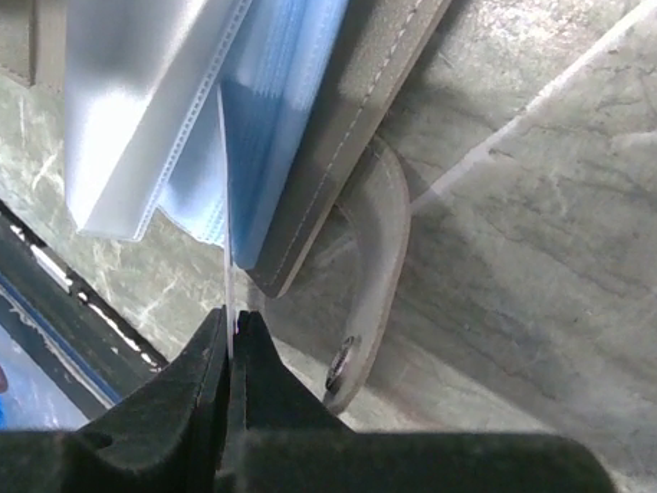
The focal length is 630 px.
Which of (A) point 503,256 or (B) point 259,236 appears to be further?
(B) point 259,236

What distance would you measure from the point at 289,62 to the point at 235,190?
1.36 inches

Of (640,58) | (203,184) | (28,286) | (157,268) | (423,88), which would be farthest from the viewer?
(28,286)

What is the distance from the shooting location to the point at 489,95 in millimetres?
106

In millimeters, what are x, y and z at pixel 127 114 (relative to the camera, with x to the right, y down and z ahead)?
(-43, -28, 130)

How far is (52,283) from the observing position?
0.945 feet

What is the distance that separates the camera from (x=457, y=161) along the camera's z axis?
0.381 feet

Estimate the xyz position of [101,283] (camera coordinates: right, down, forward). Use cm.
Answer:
(-9.5, 1.6, 25.1)

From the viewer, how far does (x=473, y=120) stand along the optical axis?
110mm

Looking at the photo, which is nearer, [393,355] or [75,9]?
[75,9]

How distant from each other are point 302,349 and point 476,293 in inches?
2.59

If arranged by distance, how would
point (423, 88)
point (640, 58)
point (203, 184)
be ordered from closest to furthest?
point (640, 58) < point (423, 88) < point (203, 184)

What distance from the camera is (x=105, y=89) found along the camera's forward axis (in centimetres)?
13.1

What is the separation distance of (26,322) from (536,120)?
12.03 inches

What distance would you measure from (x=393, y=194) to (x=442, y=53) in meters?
0.029

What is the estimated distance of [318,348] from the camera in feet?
0.570

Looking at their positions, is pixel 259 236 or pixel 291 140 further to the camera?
pixel 259 236

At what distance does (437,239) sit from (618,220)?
0.113 ft

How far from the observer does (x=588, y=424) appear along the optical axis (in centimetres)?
12.8

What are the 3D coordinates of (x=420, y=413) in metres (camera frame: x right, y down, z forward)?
(0.023, 0.042, 0.160)

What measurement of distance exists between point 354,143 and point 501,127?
27 millimetres

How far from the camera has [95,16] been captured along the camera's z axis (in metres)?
0.124

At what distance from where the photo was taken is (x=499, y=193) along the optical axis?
0.114 meters
